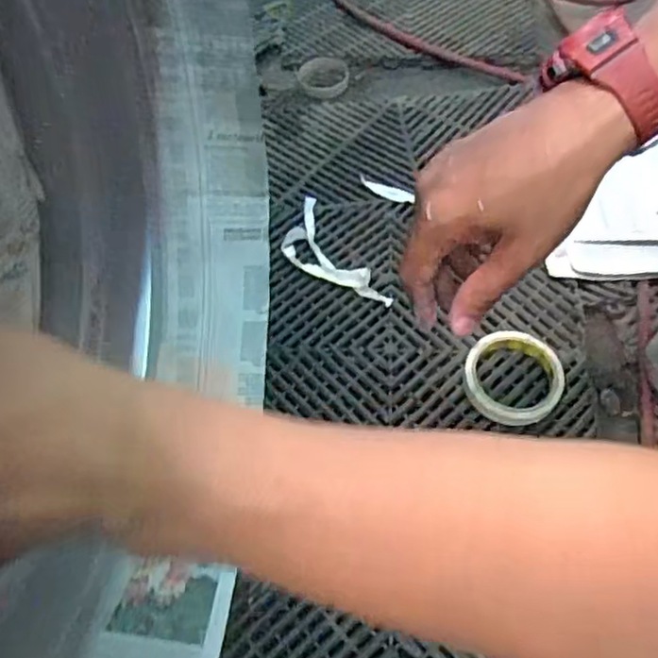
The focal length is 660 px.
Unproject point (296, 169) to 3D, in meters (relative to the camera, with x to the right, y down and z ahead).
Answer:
(-0.042, -0.209, 0.861)

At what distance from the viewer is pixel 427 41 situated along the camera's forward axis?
40.84 inches

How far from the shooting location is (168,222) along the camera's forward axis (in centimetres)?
50.6

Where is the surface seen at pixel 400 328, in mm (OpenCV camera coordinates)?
(76, -1, 699)

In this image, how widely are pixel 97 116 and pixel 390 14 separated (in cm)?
75.5

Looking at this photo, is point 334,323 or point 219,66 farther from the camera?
point 334,323

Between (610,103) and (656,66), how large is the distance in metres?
0.027

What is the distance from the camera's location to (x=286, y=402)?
0.663 metres

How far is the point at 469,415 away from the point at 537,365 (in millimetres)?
91

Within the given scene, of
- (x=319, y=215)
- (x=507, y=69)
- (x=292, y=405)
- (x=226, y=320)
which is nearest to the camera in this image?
(x=226, y=320)

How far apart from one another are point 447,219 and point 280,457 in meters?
0.196

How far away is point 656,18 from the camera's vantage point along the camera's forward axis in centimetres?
34.3

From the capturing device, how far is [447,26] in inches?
41.21

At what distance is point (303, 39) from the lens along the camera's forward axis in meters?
1.051

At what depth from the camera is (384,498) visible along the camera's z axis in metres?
0.216

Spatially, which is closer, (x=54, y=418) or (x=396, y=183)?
(x=54, y=418)

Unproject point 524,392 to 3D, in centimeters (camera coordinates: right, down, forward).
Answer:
(19.6, 6.4, 66.0)

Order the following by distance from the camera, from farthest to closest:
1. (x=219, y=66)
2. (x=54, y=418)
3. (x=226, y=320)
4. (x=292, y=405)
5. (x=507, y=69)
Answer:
1. (x=507, y=69)
2. (x=292, y=405)
3. (x=226, y=320)
4. (x=219, y=66)
5. (x=54, y=418)

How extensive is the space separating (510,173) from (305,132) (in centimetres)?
60.6

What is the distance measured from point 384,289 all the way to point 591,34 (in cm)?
41.0

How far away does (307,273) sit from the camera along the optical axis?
74.2 centimetres

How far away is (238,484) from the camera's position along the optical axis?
0.693ft

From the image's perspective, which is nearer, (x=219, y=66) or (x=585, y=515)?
(x=585, y=515)
